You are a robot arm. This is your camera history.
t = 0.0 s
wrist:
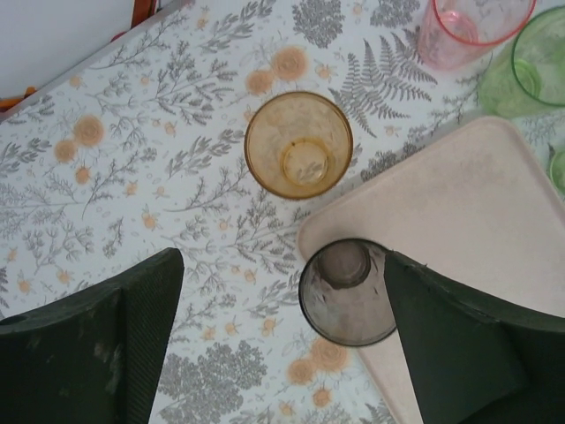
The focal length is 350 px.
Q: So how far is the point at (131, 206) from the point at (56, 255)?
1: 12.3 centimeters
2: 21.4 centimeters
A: 1
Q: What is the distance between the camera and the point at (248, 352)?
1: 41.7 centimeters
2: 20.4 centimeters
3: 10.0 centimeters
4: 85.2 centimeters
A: 1
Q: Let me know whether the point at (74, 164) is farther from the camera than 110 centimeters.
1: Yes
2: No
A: 2
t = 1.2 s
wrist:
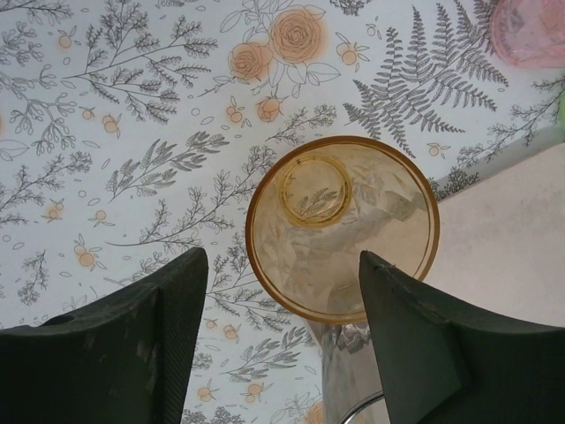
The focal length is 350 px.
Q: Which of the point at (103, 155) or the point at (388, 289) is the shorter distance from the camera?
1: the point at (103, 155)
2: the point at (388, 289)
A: 2
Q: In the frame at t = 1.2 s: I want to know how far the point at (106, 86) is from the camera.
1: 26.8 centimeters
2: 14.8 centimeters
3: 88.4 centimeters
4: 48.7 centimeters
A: 1
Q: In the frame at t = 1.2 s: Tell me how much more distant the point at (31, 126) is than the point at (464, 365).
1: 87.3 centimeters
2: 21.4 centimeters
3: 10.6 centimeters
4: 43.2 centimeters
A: 2
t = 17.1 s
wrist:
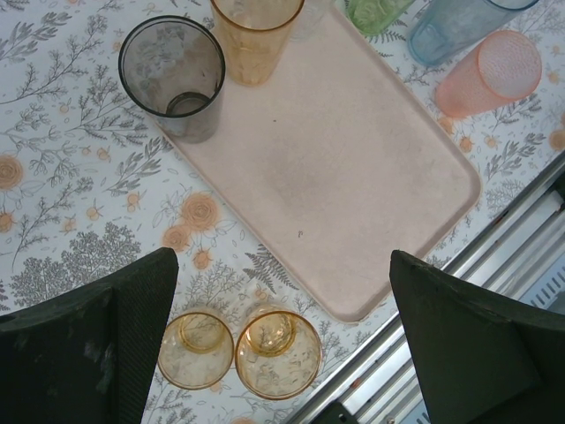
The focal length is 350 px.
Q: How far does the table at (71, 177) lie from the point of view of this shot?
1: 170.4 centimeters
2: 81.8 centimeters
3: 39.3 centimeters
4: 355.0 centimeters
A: 3
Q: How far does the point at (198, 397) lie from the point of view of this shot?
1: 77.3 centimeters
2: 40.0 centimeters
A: 2
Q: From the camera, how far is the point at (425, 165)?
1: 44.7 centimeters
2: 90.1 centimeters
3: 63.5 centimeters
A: 1
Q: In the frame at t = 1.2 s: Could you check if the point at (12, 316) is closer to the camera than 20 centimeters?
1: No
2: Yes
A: 1
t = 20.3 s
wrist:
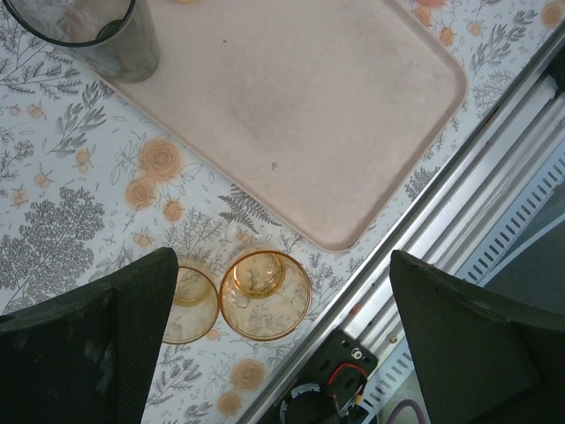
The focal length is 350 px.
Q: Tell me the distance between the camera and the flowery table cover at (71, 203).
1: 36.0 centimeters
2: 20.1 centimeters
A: 1
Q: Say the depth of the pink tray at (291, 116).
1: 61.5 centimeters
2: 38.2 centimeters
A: 2
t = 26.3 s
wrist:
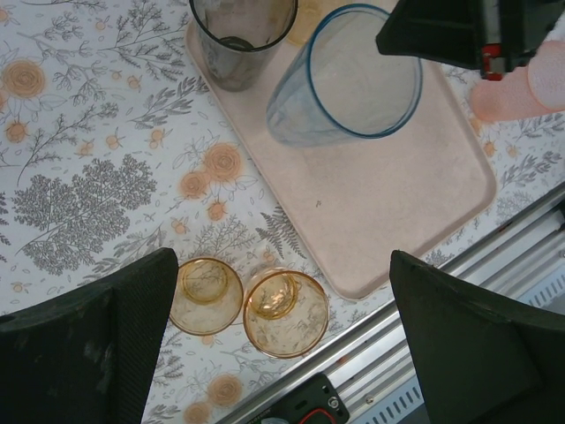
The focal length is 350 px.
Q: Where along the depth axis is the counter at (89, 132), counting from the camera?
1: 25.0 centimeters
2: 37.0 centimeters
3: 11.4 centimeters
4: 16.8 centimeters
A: 2
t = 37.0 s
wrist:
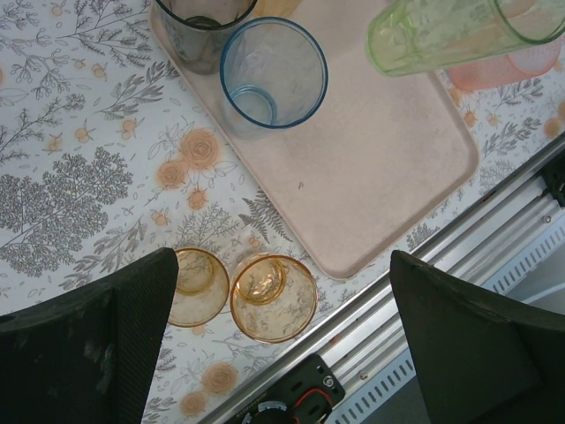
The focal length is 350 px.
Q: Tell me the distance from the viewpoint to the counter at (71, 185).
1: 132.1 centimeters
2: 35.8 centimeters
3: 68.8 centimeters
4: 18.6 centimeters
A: 2
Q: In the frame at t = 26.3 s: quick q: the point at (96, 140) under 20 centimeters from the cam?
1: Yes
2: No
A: 2
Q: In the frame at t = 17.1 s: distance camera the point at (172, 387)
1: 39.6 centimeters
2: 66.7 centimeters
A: 1
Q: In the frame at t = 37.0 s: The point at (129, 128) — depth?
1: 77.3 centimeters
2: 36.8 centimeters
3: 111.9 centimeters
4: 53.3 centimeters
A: 2
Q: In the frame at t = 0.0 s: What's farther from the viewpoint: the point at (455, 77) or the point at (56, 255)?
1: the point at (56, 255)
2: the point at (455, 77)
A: 1
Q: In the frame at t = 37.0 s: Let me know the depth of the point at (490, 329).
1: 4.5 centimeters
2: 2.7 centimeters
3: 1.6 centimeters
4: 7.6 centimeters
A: 4
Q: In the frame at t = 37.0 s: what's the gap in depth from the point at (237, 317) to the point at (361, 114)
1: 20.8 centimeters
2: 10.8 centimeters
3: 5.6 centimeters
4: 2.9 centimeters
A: 2
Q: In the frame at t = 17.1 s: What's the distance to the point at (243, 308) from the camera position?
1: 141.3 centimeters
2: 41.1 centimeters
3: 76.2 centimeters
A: 2
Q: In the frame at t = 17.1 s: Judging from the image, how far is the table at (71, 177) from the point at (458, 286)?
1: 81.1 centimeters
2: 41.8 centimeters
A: 2
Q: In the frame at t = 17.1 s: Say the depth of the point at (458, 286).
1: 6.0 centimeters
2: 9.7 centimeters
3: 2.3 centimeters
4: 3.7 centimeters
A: 2
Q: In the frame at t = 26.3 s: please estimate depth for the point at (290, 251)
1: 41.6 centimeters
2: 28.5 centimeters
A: 1
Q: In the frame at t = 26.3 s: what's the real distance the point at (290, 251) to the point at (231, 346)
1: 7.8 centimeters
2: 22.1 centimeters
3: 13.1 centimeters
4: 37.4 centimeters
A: 3
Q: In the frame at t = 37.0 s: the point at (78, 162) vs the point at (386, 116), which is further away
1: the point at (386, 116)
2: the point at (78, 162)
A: 1
